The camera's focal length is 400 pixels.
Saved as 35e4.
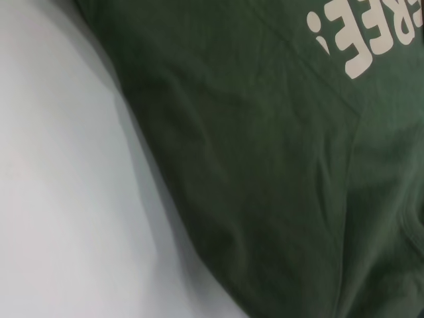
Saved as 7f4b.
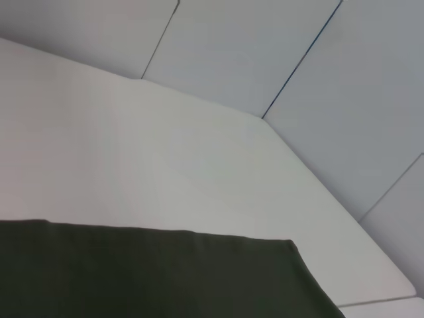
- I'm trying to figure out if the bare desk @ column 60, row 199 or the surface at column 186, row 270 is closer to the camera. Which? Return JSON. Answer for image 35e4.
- {"value": "bare desk @ column 60, row 199"}
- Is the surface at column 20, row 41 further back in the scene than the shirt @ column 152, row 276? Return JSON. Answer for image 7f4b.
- {"value": true}
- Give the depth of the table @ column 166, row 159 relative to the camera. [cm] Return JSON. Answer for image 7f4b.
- {"value_cm": 66.8}
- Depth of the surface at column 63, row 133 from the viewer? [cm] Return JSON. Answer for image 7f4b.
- {"value_cm": 57.3}
